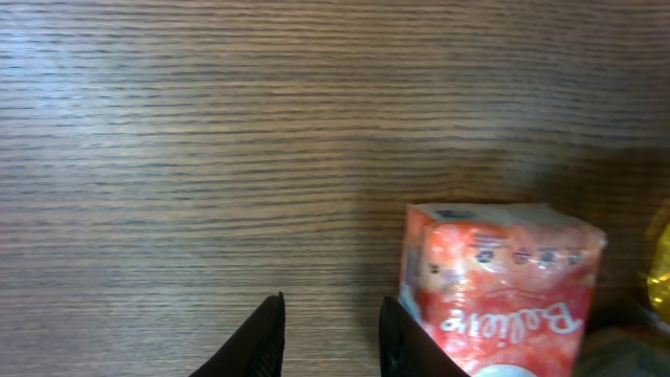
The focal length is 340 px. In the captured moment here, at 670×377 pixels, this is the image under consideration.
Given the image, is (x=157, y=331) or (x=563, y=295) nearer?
(x=563, y=295)

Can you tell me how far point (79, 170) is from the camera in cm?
11.0

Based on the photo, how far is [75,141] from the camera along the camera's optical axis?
0.11m

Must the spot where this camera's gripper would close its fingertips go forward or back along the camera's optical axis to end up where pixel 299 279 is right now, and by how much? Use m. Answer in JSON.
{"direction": "forward", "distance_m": 0.029}

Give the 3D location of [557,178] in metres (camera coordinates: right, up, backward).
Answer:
(0.081, 0.003, -0.121)

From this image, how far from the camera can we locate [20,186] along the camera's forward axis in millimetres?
110

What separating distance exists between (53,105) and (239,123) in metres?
0.06

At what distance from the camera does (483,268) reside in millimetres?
94

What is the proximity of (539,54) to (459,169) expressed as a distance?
0.04 m

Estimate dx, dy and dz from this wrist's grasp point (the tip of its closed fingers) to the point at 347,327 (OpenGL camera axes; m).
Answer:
(0.006, -0.018, -0.035)

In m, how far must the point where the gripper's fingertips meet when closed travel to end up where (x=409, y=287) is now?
0.03

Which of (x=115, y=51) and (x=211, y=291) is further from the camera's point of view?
(x=211, y=291)

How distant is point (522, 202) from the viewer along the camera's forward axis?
0.401ft

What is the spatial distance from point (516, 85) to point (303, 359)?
0.13 metres

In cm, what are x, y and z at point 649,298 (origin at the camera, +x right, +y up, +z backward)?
(12.5, -4.4, -13.3)

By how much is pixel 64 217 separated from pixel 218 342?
0.07 meters

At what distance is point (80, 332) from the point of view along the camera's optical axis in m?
0.12

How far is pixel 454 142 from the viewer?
11.5 cm

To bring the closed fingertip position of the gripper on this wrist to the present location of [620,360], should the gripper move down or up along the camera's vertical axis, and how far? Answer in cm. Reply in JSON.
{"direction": "down", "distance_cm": 2.6}

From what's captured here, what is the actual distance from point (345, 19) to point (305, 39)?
1.4cm

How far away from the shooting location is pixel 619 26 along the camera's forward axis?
0.360 feet

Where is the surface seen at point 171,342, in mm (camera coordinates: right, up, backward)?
(-60, -58, -127)

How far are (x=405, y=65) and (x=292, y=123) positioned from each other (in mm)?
41

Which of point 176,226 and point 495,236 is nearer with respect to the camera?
point 495,236

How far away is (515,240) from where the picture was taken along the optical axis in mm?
94
